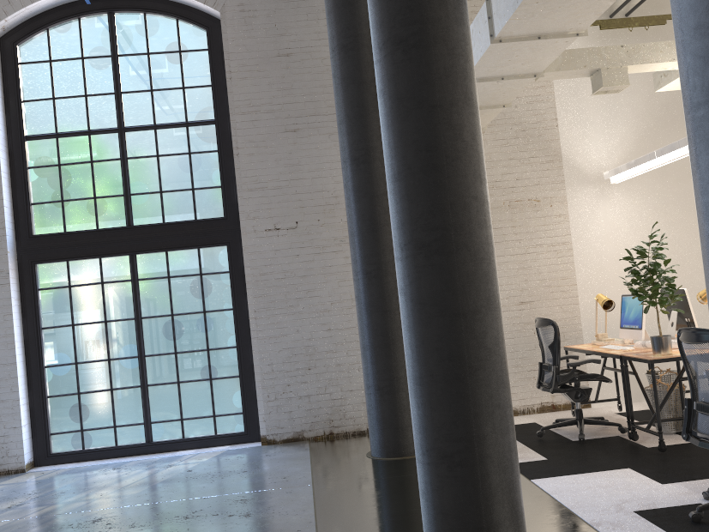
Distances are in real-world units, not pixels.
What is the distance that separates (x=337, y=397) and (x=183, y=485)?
2.14 m

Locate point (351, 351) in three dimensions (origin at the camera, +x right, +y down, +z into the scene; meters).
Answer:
(-0.03, 0.92, 8.23)

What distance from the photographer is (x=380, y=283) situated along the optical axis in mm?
6857

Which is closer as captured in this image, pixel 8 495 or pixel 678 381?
pixel 678 381

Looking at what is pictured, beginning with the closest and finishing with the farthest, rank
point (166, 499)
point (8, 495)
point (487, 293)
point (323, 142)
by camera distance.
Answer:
point (487, 293) → point (166, 499) → point (8, 495) → point (323, 142)

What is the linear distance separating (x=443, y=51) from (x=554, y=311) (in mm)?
5147

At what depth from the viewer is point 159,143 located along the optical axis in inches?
335

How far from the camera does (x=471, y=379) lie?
3.76m

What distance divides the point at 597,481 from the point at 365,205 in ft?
9.96

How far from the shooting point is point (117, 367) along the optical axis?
8.35 m

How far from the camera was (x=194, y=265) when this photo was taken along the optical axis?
8.47 meters

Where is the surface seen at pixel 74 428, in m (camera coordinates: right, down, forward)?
(-3.07, 1.78, 8.28)

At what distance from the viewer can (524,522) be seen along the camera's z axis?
12.7 ft

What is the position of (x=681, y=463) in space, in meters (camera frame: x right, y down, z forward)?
(2.39, 1.45, 5.61)

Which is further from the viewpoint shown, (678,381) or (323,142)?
(323,142)

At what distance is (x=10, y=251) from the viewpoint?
810cm

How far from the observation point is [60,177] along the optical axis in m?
8.40

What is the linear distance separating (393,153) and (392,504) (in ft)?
8.57

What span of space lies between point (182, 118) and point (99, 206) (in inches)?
52.9

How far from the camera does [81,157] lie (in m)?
8.44

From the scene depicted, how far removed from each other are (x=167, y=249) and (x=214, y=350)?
124 centimetres

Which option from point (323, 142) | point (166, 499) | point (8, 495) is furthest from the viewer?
point (323, 142)

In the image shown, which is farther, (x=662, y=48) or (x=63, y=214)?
(x=63, y=214)
